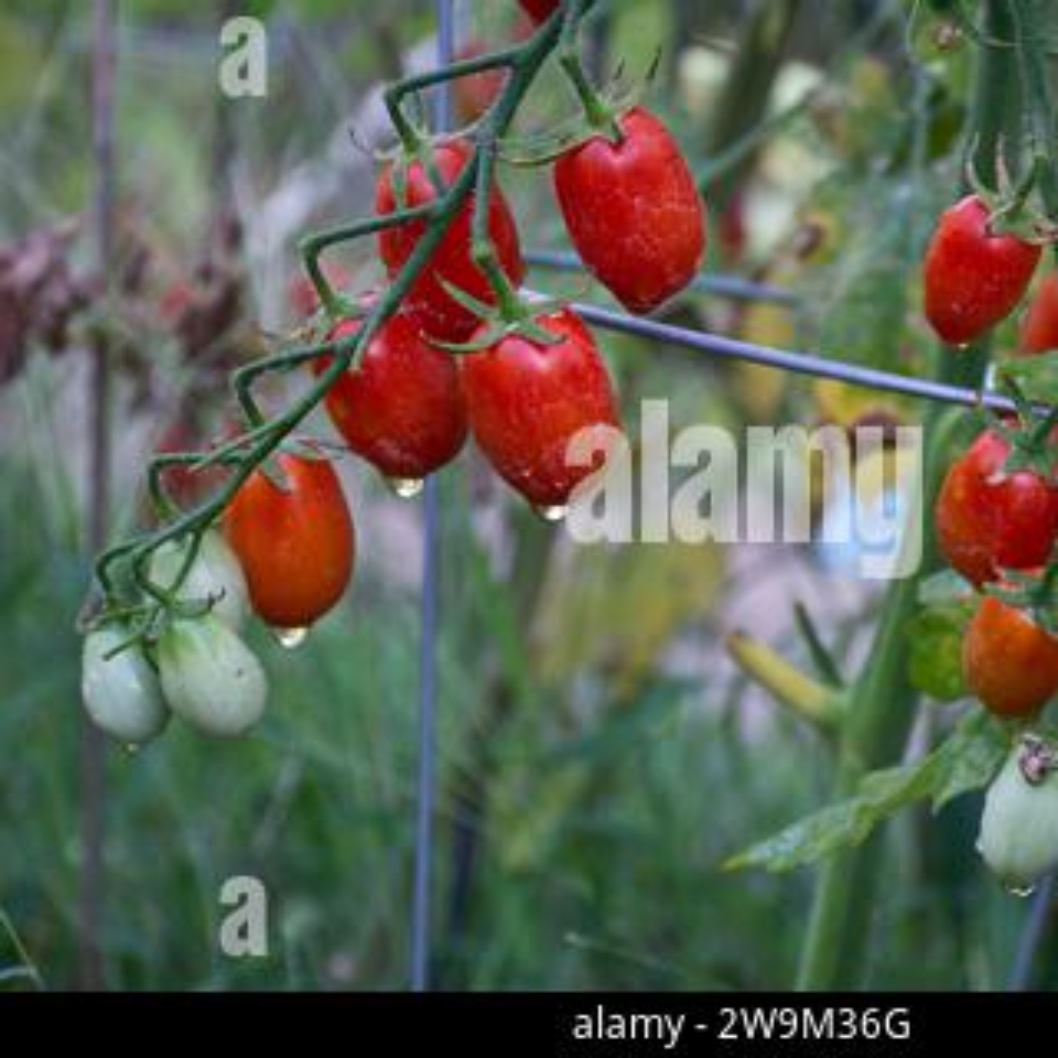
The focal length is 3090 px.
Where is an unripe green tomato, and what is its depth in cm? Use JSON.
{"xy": [1033, 811], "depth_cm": 68.6}
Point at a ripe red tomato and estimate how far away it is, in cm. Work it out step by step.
Position in the image: (633, 213)
Endpoints: (619, 120), (656, 305)
Apparent size = sqrt((656 - 619)^2 + (305 - 120)^2) = 189 px
True size: about 4.1 cm
Depth = focal length * true size / apparent size = 3090 * 4.1 / 189 = 67.0 cm
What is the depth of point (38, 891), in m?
1.19
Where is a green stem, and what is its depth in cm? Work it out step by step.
Position in the image: (864, 752)
Endpoints: (824, 990), (943, 408)
Apparent size = sqrt((943 - 824)^2 + (990 - 408)^2) = 594 px
True size: about 16.9 cm
Depth = focal length * true size / apparent size = 3090 * 16.9 / 594 = 87.9 cm
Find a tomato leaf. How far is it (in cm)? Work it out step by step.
Position in the image: (884, 798)
Endpoints: (725, 867), (1006, 735)
Apparent size = sqrt((1006 - 725)^2 + (867 - 735)^2) = 310 px
True size: about 7.6 cm
Depth = focal length * true size / apparent size = 3090 * 7.6 / 310 = 75.8 cm
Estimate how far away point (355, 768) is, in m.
1.15
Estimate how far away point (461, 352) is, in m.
0.67
